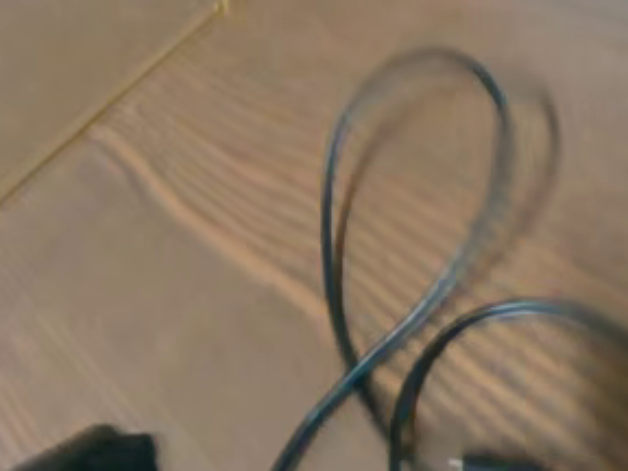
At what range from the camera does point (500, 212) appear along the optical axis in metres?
0.296

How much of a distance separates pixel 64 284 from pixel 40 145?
11.0 cm

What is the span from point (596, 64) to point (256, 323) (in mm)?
199

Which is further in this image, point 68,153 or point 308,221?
point 68,153

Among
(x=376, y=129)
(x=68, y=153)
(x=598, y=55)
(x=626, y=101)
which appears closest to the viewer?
(x=626, y=101)

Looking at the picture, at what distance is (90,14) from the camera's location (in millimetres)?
439

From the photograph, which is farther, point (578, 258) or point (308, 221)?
point (308, 221)

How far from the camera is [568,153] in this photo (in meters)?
0.297

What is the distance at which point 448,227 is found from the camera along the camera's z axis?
304 millimetres

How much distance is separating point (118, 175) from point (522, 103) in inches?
8.94

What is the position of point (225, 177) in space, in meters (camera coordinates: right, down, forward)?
(-0.043, -0.030, 0.383)

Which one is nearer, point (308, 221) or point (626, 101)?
point (626, 101)

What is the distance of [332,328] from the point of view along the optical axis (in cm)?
30.1

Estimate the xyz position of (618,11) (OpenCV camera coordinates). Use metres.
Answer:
(0.153, -0.114, 0.333)

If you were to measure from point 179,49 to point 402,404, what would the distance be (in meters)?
0.298

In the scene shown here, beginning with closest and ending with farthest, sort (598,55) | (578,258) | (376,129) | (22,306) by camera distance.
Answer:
(578,258) → (598,55) → (376,129) → (22,306)

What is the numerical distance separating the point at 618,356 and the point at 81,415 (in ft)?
0.751

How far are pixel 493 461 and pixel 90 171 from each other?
0.962ft

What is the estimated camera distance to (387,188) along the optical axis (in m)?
0.331

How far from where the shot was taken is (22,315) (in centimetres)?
38.7

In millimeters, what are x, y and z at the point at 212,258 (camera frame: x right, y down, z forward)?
(-46, 11, 354)

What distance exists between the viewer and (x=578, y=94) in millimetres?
314

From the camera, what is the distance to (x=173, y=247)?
1.213 feet
